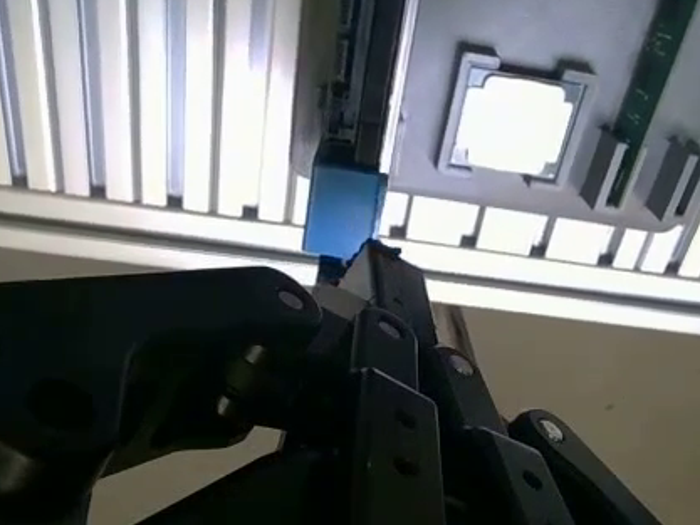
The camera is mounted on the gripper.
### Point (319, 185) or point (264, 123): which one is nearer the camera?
point (319, 185)

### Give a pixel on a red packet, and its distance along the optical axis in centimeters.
no red packet visible

